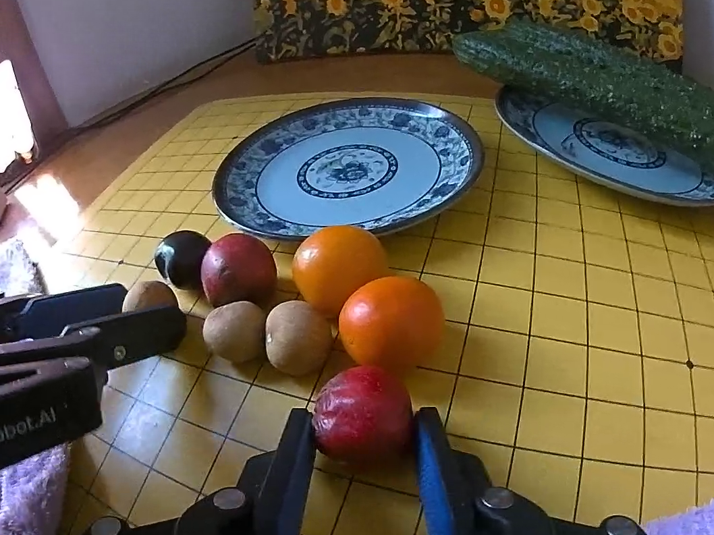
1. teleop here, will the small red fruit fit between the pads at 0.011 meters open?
no
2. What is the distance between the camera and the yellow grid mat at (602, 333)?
0.143 meters
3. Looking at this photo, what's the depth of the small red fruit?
0.103 meters
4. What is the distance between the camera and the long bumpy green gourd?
0.180 meters
